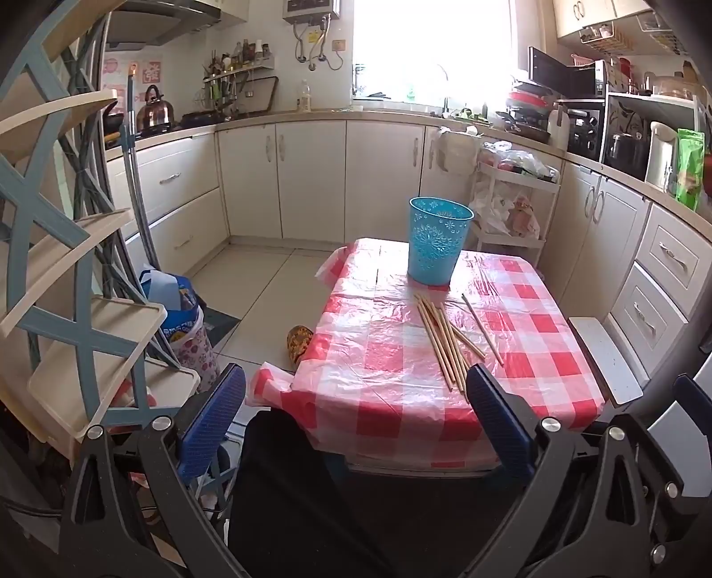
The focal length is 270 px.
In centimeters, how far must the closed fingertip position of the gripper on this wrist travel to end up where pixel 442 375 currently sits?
28.4

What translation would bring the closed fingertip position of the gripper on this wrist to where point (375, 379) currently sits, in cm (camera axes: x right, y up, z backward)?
(3.0, -8.8, -23.0)

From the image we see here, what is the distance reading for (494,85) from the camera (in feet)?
4.209

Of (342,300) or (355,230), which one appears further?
(355,230)

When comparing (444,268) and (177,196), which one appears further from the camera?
(177,196)

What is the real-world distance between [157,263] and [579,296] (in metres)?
1.619

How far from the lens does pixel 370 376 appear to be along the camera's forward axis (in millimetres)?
363

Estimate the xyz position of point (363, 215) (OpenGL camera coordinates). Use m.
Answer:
(0.047, 0.385, -1.392)

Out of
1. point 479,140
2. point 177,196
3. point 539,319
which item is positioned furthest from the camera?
point 177,196

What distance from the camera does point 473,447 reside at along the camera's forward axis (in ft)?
1.024

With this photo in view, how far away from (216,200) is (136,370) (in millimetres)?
1366

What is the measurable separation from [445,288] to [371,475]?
0.518m

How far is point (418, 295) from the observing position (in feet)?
1.760

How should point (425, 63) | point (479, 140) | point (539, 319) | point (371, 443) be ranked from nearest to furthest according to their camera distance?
point (371, 443) < point (539, 319) < point (479, 140) < point (425, 63)

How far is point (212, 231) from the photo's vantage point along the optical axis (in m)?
1.407

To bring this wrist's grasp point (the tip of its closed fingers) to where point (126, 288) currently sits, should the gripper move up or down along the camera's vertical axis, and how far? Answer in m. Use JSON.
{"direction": "up", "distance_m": 0.036}

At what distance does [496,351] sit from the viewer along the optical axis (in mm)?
406

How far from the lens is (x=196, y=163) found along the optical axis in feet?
3.743

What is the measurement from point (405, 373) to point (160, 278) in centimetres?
69.1

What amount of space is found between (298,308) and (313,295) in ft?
0.348

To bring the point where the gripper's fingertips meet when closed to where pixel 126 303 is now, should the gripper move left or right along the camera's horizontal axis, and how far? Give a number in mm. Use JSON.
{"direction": "left", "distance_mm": 393}

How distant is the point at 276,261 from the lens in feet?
4.814

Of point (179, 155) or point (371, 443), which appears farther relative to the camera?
point (179, 155)

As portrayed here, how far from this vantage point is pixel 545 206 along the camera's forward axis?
1052 millimetres

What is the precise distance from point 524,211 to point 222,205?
1.637m

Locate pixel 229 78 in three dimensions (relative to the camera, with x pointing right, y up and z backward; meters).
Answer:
(-0.850, 1.439, -1.305)

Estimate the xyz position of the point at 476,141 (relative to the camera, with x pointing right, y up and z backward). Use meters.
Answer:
(0.505, 0.613, -0.933)
